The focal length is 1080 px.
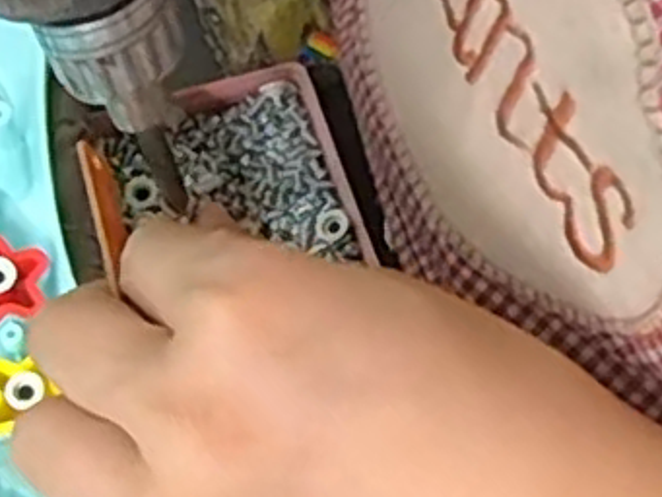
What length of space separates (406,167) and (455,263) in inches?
0.99

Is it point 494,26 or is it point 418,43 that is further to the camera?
point 418,43

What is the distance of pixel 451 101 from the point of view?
23.8 cm

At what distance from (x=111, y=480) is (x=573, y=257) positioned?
0.328 feet

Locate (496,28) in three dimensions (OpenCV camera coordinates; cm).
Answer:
(3.1, -4.2, 21.5)

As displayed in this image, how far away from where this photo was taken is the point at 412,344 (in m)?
0.187

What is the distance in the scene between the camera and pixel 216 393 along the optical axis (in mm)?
178

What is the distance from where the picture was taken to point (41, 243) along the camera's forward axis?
292mm

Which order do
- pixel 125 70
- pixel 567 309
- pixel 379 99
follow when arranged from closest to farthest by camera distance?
pixel 125 70
pixel 567 309
pixel 379 99

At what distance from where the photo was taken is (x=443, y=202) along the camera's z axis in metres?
0.249

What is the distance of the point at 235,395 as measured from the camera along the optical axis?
0.178 meters

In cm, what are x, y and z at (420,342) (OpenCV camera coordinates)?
(1.5, 1.6, 18.8)

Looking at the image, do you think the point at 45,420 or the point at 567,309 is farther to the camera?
the point at 567,309

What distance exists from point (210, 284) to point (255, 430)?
0.085ft

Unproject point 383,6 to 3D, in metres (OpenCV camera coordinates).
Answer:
(0.012, -0.056, 0.256)

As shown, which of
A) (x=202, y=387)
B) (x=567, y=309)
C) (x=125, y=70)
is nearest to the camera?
(x=202, y=387)

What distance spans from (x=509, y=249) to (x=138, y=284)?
0.080 metres

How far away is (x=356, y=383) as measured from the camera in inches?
7.13

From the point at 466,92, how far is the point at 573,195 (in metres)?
0.034

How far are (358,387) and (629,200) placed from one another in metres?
0.058

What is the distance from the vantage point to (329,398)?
0.180 metres

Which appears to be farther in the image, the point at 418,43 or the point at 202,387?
the point at 418,43

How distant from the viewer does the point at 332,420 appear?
180mm
